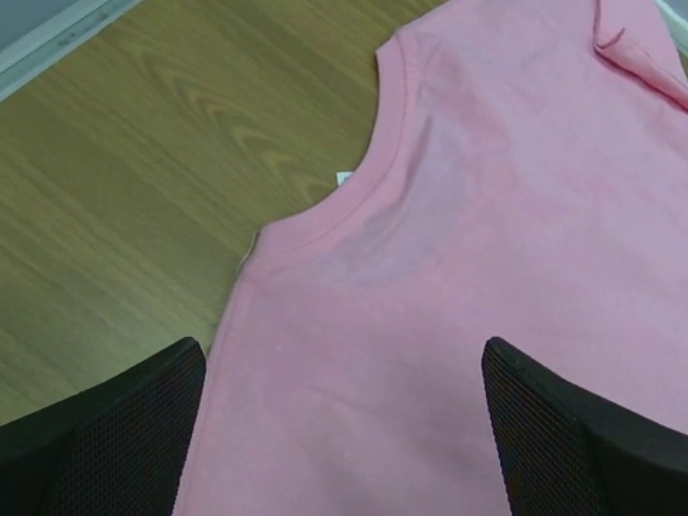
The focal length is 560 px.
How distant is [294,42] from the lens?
0.350 meters

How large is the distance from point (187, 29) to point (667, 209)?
0.338 metres

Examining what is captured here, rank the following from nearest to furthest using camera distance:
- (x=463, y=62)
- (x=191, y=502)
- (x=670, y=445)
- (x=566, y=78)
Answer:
(x=670, y=445) → (x=191, y=502) → (x=463, y=62) → (x=566, y=78)

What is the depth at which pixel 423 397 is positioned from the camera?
0.965 ft

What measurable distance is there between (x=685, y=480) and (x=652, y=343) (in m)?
0.335

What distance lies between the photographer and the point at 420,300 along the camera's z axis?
0.311 m

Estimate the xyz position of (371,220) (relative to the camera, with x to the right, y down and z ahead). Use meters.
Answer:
(0.016, -0.022, 0.322)

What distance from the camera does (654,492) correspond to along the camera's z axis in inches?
2.40

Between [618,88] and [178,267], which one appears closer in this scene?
[178,267]

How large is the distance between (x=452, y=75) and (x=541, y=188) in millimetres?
93

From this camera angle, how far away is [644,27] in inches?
17.06

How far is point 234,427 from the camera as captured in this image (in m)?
0.267

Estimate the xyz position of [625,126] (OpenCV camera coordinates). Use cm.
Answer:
(20.3, -9.5, 40.0)

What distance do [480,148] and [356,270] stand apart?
0.119m

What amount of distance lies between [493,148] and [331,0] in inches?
5.57

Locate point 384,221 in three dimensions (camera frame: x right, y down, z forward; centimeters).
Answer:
(2.4, -2.1, 32.4)

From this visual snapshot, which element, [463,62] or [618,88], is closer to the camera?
[463,62]

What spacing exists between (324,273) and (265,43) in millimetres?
147

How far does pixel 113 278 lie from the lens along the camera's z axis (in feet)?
0.903

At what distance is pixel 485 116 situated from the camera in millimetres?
363

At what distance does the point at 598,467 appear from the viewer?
0.076 m

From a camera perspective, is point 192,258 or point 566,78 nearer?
point 192,258

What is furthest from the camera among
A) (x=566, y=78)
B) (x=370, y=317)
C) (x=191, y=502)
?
(x=566, y=78)
